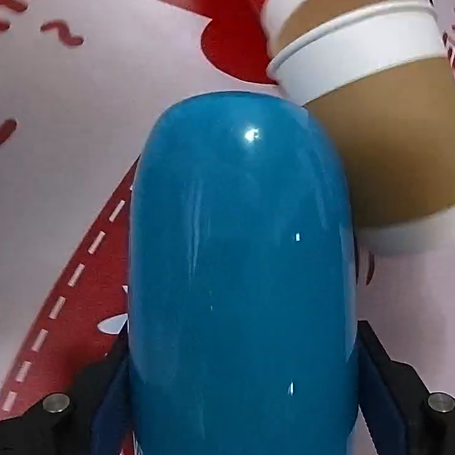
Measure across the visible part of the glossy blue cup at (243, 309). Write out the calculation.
Real span ≈ 5.7 cm
Opposite edges: (129, 313), (353, 307)
Span in pixels = √((353 − 129)² + (313 − 307)²) = 224 px
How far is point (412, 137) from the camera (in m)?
0.10
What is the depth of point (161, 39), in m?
0.14
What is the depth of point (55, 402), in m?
0.07
